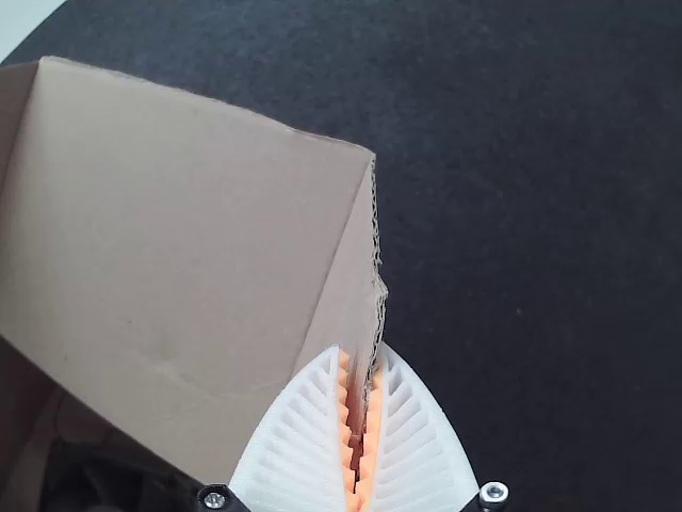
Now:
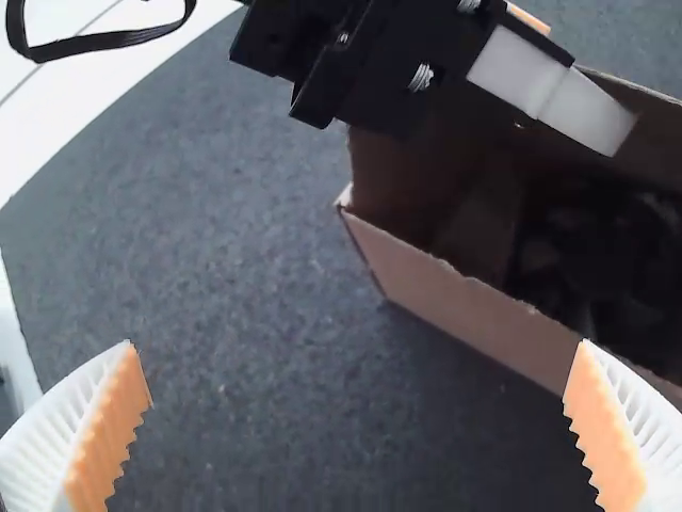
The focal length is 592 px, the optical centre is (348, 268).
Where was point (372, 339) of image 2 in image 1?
out of view
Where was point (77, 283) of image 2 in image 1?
out of view
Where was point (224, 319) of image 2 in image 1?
out of view
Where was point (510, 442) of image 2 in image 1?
out of view
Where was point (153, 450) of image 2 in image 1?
out of view
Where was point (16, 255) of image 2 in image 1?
out of view
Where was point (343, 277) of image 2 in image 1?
out of view
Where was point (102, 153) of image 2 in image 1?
out of view
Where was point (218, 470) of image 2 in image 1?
out of view
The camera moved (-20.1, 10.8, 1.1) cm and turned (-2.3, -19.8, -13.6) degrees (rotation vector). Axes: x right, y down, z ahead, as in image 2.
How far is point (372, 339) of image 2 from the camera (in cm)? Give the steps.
Match in image 1: out of view, so can't triangulate
Depth ≈ 31.4 cm
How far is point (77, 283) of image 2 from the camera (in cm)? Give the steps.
Match in image 1: out of view, so can't triangulate
Depth ≈ 39.9 cm
